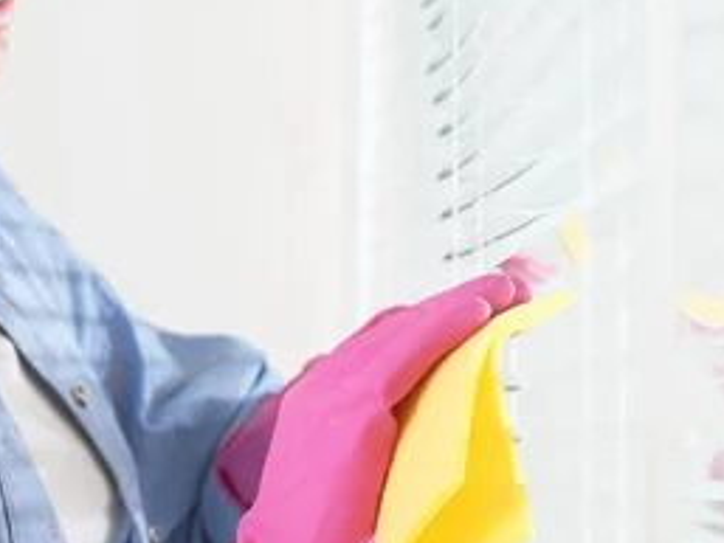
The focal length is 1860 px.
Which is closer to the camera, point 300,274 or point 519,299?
point 519,299

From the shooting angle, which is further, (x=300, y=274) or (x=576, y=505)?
(x=300, y=274)

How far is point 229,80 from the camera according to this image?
1.88 meters

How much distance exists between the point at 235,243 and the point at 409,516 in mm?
1157

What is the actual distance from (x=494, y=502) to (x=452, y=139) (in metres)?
0.67

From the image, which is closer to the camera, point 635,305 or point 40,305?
point 635,305

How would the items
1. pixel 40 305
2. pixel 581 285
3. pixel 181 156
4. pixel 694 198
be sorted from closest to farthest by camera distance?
pixel 694 198 → pixel 581 285 → pixel 40 305 → pixel 181 156

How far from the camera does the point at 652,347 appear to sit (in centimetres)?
79

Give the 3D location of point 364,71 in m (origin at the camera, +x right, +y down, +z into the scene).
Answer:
(0.00, -0.19, 1.76)

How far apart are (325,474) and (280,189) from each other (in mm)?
1094

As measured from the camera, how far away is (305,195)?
6.21ft

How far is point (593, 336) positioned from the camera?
932 millimetres

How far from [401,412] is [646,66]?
19cm

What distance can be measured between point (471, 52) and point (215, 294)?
653 mm

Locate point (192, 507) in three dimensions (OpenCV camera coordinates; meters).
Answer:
(-0.11, 0.15, 1.21)

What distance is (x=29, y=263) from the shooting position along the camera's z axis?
1199mm

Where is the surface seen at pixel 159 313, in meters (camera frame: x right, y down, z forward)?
(-0.20, 0.04, 1.88)

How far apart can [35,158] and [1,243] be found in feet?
2.32

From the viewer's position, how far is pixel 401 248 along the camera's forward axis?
5.22ft

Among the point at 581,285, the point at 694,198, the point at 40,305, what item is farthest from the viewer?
the point at 40,305

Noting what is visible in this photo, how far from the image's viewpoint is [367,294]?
172 centimetres

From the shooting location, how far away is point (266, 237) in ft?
6.21

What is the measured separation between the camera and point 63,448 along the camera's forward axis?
1.12 m
